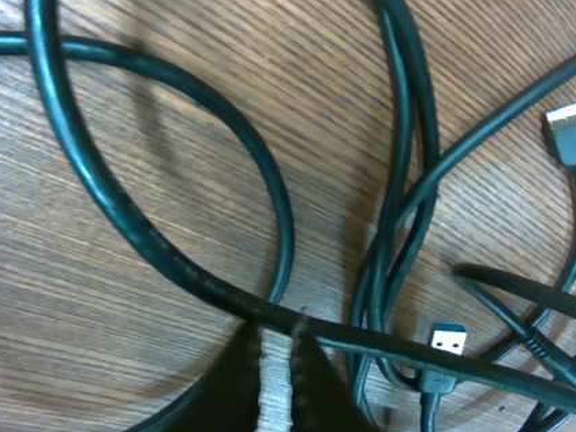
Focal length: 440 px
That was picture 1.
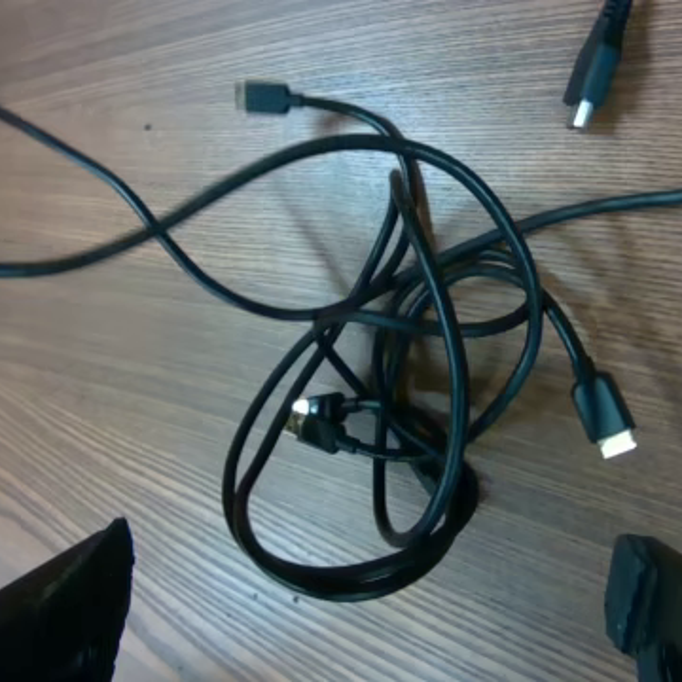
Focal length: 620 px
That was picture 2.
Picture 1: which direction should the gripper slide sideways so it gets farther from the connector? left
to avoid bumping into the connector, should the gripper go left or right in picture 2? left
